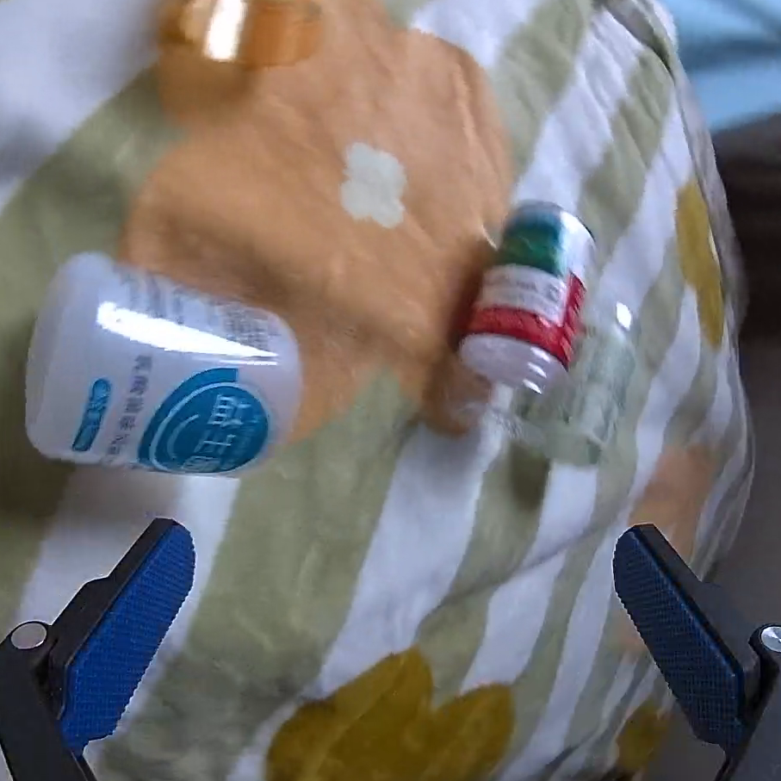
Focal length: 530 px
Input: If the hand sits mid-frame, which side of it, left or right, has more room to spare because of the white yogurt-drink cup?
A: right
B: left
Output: A
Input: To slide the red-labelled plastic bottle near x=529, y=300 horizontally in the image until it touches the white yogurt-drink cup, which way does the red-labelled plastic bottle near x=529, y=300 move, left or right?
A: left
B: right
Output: A
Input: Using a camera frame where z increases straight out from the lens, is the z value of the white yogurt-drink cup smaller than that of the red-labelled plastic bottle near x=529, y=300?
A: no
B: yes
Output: B
